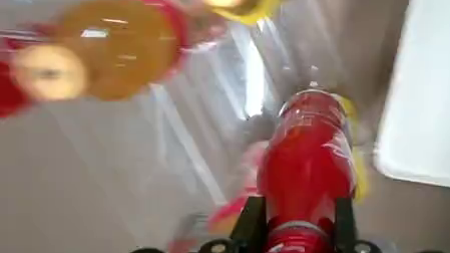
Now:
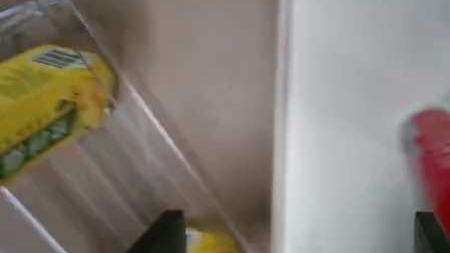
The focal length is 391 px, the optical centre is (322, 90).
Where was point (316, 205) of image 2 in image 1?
[416, 83]
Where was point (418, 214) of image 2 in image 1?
on the gripper
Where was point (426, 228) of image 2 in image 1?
on the gripper
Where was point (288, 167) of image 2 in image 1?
[402, 52]
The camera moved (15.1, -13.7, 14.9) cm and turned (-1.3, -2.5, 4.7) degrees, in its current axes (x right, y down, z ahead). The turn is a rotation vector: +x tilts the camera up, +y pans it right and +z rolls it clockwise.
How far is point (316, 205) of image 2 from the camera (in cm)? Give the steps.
Match in image 1: (416, 83)
Lens distortion: small
Corrected for the turn = (416, 83) rotated by (1.3, 2.5, -4.7) degrees = (433, 66)
Disparity in y = 66 - 205 = -139 px
Pixels from centre = 66 - 90 = -24 px
Depth = (focal length · move down - pixels from centre · move ahead) / disparity = (391 · (-13.7) - (-24) · 14.9) / (-139) = (-5356.7 - (-357.6)) / (-139) = -4999.1 / (-139) = 36.0 cm
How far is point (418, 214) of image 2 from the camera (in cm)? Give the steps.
Match in image 1: it moves with the camera, so can't triangulate
Estimated depth ≈ 13.5 cm
